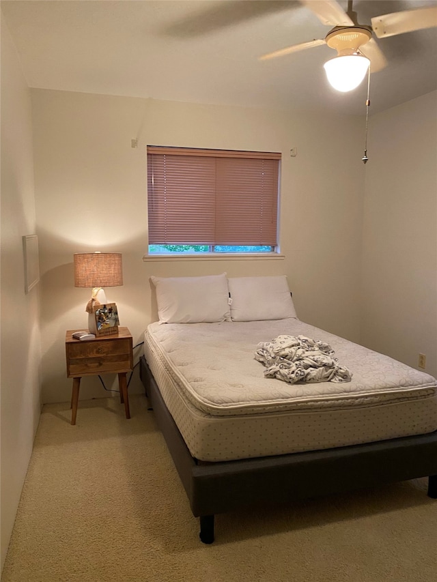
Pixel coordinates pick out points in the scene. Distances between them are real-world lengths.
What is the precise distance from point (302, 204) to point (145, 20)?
222cm

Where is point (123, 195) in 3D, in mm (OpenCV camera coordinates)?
(-776, -784, 3561)

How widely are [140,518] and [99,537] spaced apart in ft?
0.67

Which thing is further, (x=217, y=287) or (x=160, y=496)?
(x=217, y=287)

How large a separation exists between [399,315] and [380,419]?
6.28 ft

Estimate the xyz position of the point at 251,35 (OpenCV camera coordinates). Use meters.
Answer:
(0.18, -1.39, 2.36)

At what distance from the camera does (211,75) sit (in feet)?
9.78

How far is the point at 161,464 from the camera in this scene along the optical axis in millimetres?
2555

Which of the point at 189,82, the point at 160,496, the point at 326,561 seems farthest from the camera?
the point at 189,82

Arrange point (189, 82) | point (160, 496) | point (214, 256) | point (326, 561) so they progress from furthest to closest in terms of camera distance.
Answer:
point (214, 256), point (189, 82), point (160, 496), point (326, 561)

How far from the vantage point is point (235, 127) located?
12.3ft

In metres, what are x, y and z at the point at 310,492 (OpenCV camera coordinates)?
(0.42, 0.92, 1.98)

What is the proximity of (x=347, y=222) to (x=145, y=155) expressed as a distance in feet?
6.48

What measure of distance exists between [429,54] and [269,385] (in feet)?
7.35

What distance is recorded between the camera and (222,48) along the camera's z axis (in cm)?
253

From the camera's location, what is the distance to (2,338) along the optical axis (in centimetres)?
189

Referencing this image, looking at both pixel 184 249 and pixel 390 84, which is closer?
pixel 390 84

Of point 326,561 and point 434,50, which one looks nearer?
point 326,561

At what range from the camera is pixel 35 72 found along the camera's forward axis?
2953 mm

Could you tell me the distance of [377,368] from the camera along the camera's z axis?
91.7 inches

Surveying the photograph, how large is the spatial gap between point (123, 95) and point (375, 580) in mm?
3487

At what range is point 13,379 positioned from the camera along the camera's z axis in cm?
214

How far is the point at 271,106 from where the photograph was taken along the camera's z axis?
147 inches
